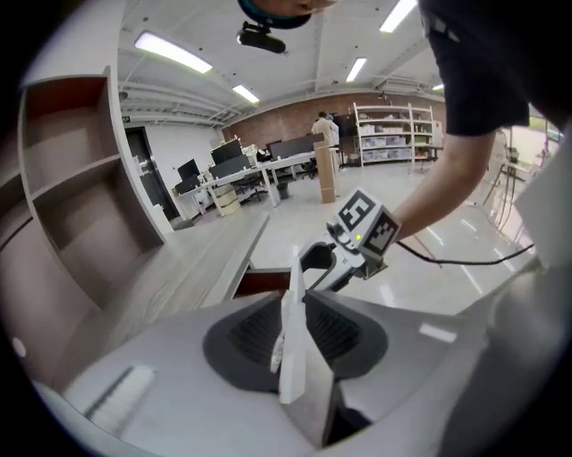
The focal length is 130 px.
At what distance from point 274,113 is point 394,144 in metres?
4.101

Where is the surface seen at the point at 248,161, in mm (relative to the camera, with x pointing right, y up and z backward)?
(-651, 1129, -2077)

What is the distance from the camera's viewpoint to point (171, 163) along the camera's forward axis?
2.616 meters

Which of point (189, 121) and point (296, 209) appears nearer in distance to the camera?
point (296, 209)

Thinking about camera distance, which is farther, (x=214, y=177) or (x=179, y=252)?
(x=214, y=177)

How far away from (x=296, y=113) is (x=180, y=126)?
11.991 feet

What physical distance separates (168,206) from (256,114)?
13.501ft

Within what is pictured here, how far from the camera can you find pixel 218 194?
2625 mm

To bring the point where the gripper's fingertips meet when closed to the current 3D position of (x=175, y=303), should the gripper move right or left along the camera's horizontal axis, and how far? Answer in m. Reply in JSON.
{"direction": "left", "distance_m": 0.146}

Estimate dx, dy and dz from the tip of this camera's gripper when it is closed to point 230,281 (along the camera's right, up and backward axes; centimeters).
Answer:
(-7.4, -0.9, -3.2)

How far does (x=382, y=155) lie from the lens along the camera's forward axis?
137.93 inches

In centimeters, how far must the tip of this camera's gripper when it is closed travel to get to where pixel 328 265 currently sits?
17.4

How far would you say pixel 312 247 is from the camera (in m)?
0.255

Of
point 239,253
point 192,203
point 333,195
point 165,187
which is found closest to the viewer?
point 239,253

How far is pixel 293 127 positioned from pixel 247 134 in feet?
5.686

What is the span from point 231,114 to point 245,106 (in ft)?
2.043

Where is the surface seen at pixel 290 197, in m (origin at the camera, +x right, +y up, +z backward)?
(0.053, 0.627, -2.738)

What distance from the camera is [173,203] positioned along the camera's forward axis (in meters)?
2.770

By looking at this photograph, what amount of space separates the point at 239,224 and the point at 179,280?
157 millimetres

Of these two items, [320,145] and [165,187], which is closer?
[320,145]

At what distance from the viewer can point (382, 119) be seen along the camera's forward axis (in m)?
2.899

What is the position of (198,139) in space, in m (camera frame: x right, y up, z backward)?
(-2.859, 2.852, -3.394)

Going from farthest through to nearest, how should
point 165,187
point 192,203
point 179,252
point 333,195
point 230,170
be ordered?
1. point 192,203
2. point 165,187
3. point 230,170
4. point 333,195
5. point 179,252

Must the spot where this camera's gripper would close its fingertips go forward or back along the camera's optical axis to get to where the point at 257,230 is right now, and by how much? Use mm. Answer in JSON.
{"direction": "forward", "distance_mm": 125}

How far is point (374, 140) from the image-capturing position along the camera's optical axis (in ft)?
10.921

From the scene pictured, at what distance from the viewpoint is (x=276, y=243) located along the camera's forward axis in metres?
1.531

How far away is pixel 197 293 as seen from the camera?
134mm
